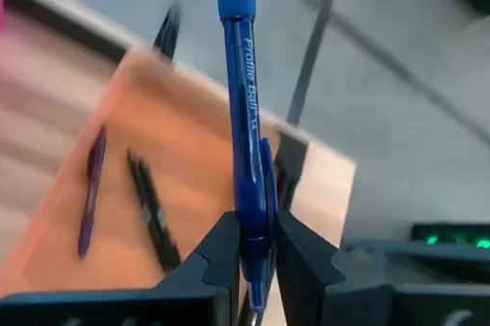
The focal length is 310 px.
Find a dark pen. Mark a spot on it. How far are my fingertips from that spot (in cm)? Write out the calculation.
Where the fingertips would meet: pixel (260, 226), depth ≈ 10.9 cm
Dark pen: pixel (97, 153), depth ≈ 32.8 cm
Ahead = object depth - fingertip depth = 32.8 - 10.9 = 21.9 cm
Right of the fingertips ≈ -15.1 cm
Down from the fingertips ≈ -4.0 cm
Straight-line distance = √(ahead² + right² + down²) = √(21.9² + (-15.1)² + (-4.0)²) = 26.9 cm
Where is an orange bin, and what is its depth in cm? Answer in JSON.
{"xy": [161, 111], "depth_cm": 37.3}
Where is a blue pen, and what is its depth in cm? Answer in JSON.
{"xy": [253, 161], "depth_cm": 9.7}
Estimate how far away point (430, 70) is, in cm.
233.6
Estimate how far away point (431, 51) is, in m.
2.390
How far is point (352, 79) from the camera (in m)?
1.898
